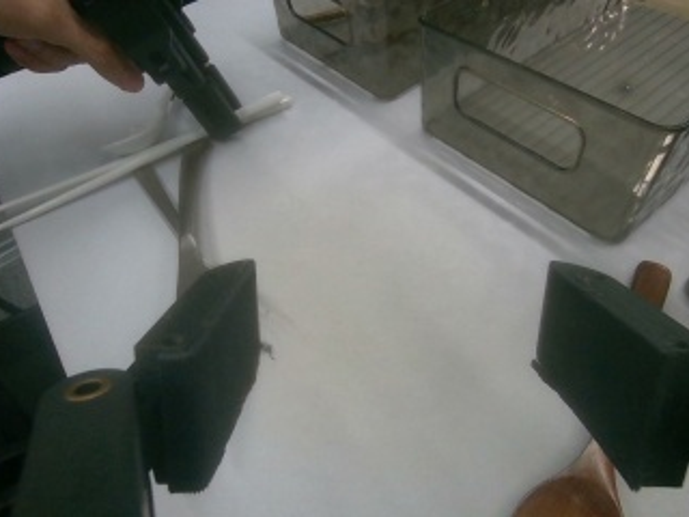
> What's the distance from my viewpoint to pixel (513, 365)? Tell me briefly.
Pixel (513, 365) lies at roughly 0.215 meters from the camera.
> How far is pixel (479, 337) away from pixel (212, 294)? Tell me briefly.
The segment joining pixel (479, 337) and pixel (212, 294) has a length of 0.171 meters.
> How far is pixel (513, 365) away from pixel (358, 238)? Tell me briefly.
Measured in 3D, the distance from pixel (513, 365) to pixel (358, 238) is 0.110 meters.
> Of pixel (367, 175) and pixel (371, 485), which is a longer way from the camera? Tell me briefly.
Between pixel (367, 175) and pixel (371, 485), the greater distance from the camera belongs to pixel (367, 175).
> What is the distance between the camera and pixel (479, 337)? Tell me briefly.
Along the camera's viewing axis, pixel (479, 337) is 0.225 meters out.
> Which lies at the greater depth: pixel (216, 143) or pixel (358, 238)? Tell me briefly.
When pixel (216, 143) and pixel (358, 238) are compared by camera distance, the farther is pixel (216, 143).
